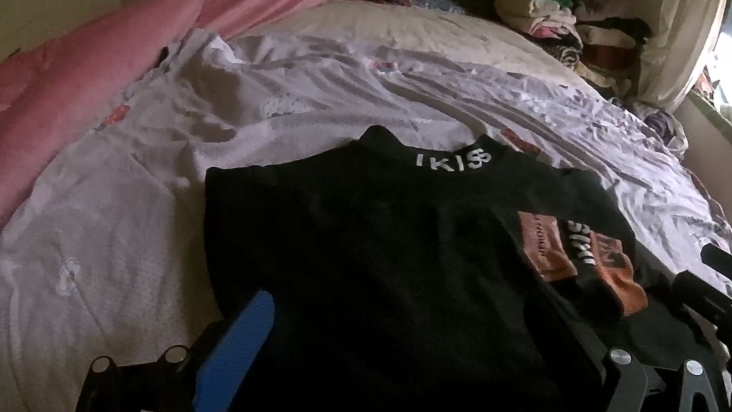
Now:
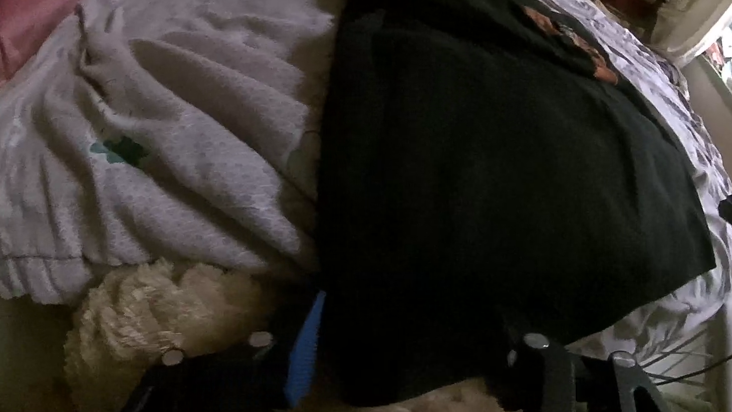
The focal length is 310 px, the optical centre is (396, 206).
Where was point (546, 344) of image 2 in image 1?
on the gripper
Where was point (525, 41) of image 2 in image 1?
[517, 370]
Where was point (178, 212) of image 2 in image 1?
out of view
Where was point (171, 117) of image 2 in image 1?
out of view
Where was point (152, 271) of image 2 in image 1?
out of view
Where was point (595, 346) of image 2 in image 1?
out of view
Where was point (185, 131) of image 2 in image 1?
out of view
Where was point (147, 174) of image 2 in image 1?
out of view
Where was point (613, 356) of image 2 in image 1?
on the gripper
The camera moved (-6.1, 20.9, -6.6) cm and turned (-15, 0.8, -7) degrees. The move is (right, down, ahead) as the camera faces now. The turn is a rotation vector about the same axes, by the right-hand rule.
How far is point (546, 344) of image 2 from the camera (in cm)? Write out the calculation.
In image 1: it moves with the camera, so can't triangulate
Estimated depth: about 7.4 cm
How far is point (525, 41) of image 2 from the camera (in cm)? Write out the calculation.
In image 1: (517, 370)
Lens distortion: too large to triangulate
Estimated depth: about 23.5 cm
